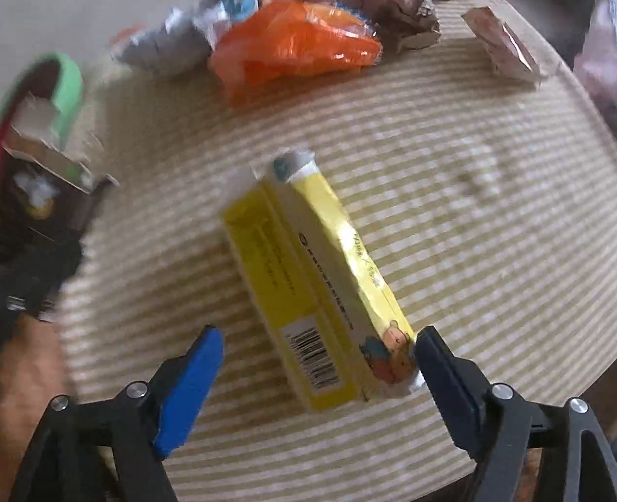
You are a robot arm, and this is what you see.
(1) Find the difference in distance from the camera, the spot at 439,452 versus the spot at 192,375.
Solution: about 5.1 centimeters
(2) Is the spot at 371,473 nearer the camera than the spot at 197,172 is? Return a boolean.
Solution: true
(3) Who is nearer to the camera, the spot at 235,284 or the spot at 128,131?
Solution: the spot at 235,284
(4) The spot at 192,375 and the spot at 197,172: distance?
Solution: about 13.8 centimeters
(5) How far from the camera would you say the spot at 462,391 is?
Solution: about 7.0 centimeters
